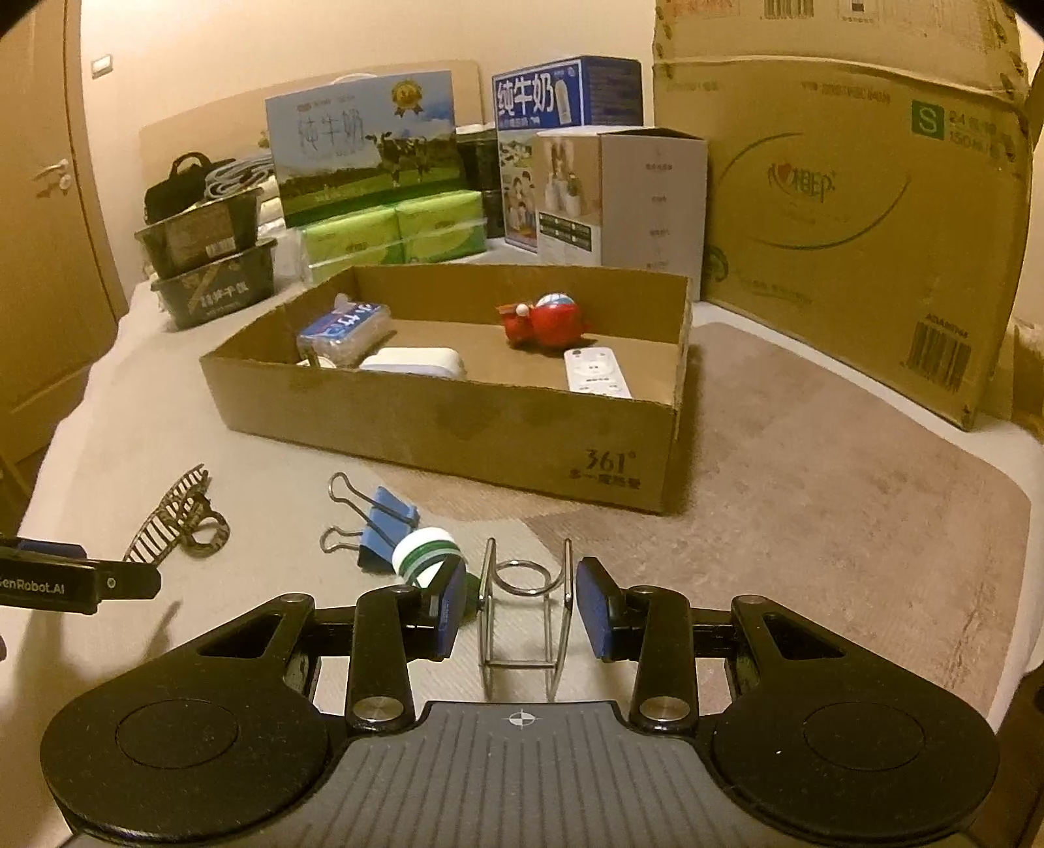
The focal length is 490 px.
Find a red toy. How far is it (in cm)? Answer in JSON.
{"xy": [552, 322], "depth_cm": 37.5}
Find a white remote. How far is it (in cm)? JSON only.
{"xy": [592, 372], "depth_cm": 34.0}
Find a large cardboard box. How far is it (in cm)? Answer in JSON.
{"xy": [868, 213], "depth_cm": 28.8}
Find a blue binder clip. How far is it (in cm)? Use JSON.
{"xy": [389, 519], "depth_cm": 24.0}
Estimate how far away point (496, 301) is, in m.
0.436
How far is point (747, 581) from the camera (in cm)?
21.0
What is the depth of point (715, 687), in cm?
15.8
